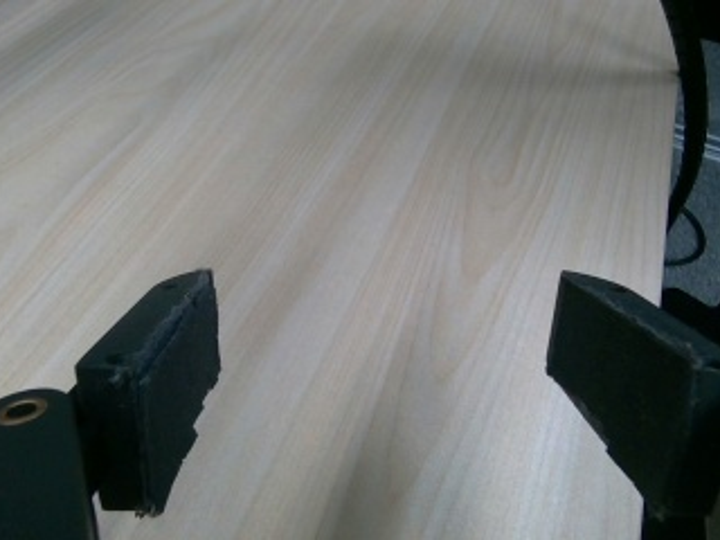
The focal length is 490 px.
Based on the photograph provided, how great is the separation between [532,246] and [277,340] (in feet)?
0.353

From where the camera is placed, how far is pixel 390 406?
0.159 m

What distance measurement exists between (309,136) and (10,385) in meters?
0.150

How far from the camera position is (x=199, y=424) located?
151mm

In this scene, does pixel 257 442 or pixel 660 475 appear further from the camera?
pixel 257 442

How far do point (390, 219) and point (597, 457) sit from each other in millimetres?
111

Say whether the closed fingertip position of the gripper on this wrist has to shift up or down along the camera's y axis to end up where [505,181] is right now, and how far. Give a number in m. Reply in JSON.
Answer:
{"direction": "up", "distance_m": 0.047}

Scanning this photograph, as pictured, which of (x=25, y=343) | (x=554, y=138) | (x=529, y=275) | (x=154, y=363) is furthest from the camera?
(x=554, y=138)

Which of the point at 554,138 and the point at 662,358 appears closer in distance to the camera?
the point at 662,358

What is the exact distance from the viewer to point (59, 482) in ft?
0.171

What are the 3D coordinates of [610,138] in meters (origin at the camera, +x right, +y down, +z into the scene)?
(0.120, -0.063, 0.236)

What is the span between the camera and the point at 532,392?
16.6 cm

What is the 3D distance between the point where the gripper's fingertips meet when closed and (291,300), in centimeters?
7.0

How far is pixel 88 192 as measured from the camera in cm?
19.5

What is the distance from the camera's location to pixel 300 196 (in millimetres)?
202

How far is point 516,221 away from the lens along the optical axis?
0.205 metres

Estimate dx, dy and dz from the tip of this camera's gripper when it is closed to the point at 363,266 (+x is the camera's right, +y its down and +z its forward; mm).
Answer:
(-4, -9, 73)

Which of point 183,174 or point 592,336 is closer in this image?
point 592,336

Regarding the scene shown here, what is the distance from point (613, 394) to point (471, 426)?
3.15 inches

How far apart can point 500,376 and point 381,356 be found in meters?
0.041

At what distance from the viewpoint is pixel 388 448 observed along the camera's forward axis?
0.499 feet

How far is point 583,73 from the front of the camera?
0.263 meters

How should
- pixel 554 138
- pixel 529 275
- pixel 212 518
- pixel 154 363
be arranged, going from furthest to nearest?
pixel 554 138, pixel 529 275, pixel 212 518, pixel 154 363

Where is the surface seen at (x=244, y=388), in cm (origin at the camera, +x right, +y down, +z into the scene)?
(-3.8, 3.9, 15.8)

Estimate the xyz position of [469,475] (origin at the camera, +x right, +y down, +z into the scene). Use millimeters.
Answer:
(33, 63, 150)

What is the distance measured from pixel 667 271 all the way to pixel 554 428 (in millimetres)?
994

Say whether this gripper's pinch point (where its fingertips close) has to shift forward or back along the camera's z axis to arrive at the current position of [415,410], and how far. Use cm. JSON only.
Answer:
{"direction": "forward", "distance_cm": 4.5}
